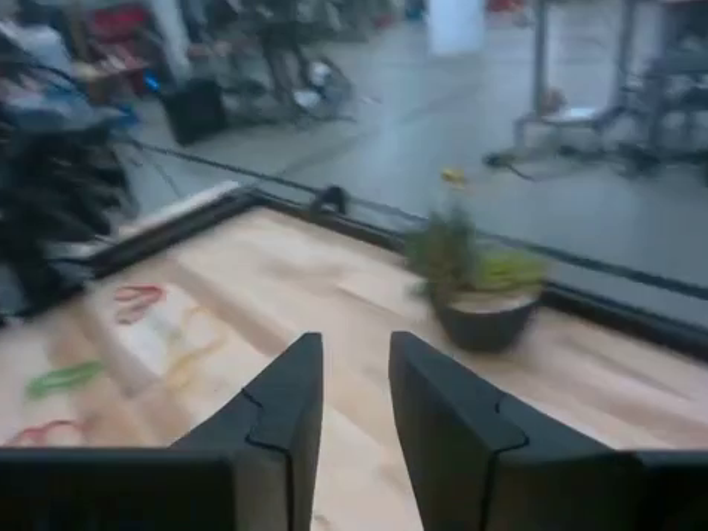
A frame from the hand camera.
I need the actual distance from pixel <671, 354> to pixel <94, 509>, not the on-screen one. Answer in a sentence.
Between pixel <671, 354> and pixel <94, 509>, the distance is 48cm.
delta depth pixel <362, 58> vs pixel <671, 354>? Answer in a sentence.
The extra depth of pixel <362, 58> over pixel <671, 354> is 496cm.
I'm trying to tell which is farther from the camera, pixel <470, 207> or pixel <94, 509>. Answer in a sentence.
Of pixel <470, 207> and pixel <94, 509>, the one with the larger depth is pixel <470, 207>.
